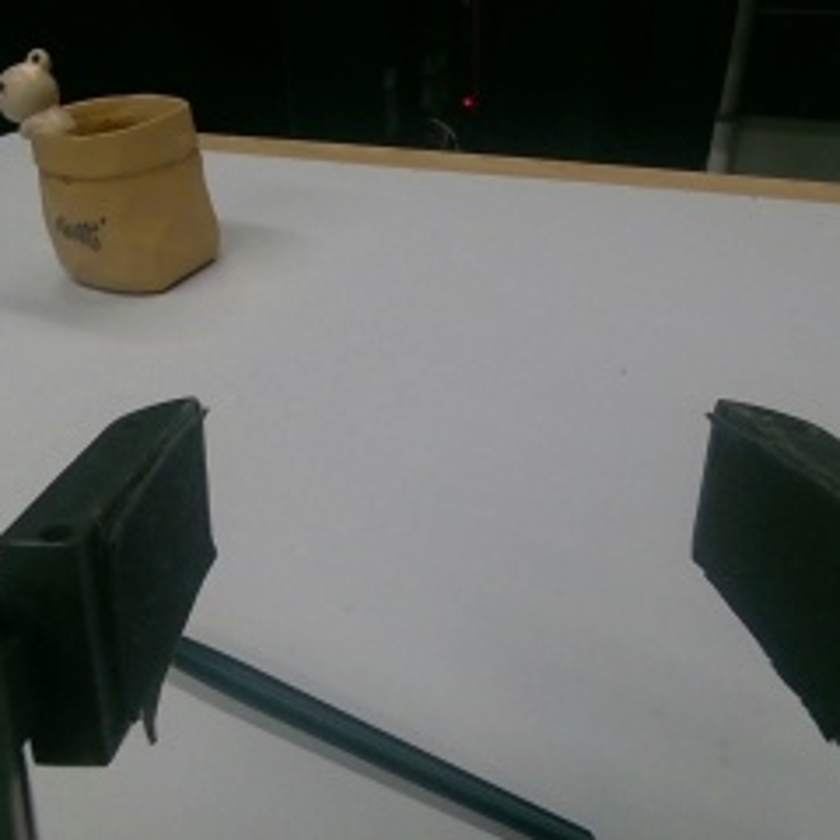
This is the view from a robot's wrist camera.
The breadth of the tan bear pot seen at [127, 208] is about 7.3 centimetres.
